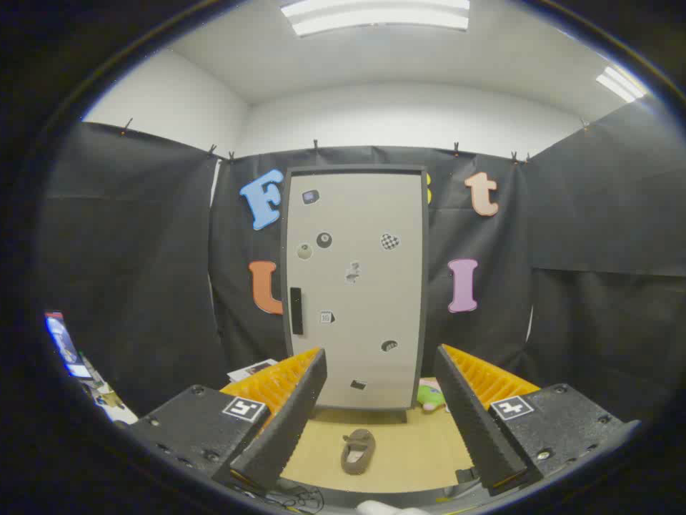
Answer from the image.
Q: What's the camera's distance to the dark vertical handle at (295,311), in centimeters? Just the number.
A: 57.0
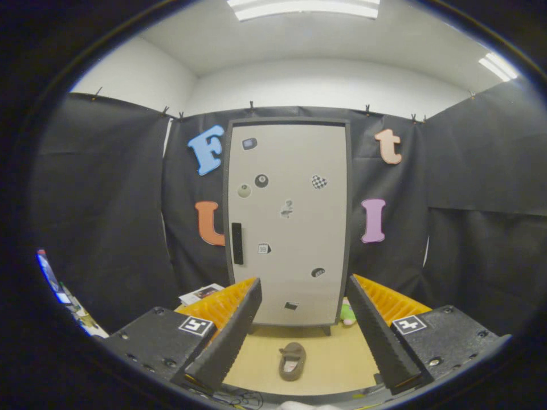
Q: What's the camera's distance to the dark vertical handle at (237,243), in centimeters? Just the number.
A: 51.5
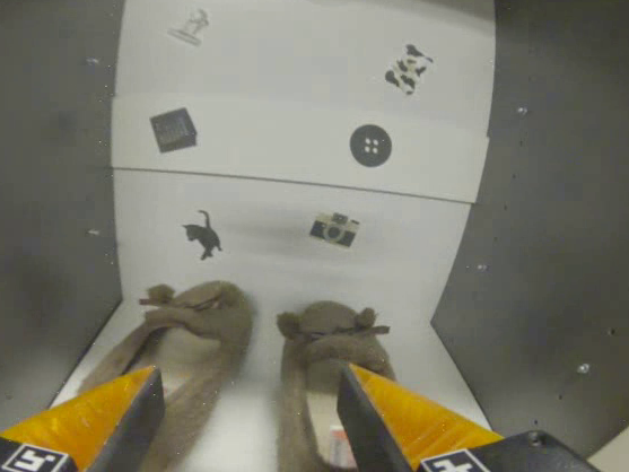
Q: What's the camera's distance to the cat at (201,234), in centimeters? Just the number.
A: 30.6
